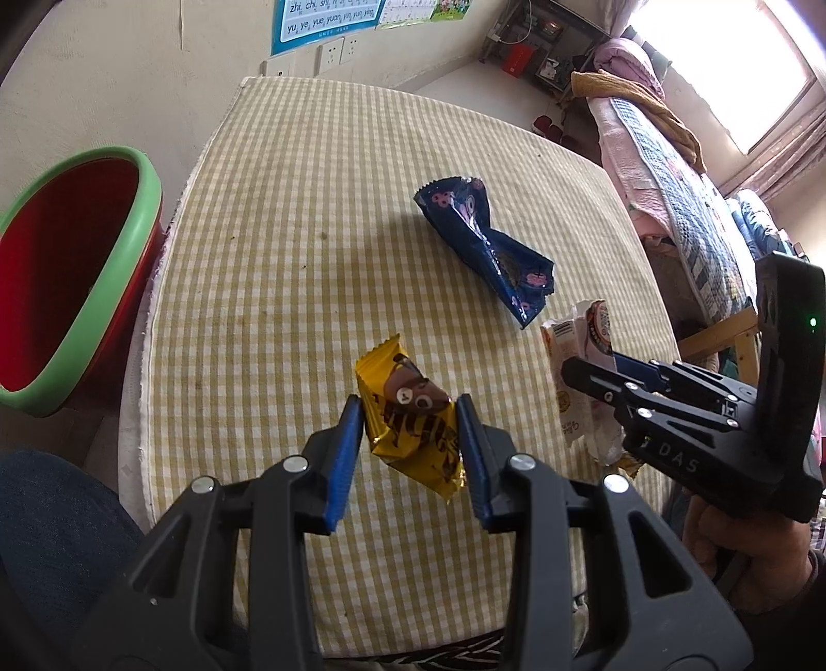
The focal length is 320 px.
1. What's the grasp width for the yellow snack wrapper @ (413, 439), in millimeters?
~37 millimeters
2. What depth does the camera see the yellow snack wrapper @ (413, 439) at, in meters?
~0.116 meters
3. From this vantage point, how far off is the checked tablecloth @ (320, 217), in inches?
~8.5 inches
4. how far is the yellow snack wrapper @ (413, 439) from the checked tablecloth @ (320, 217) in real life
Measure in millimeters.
~172 millimeters
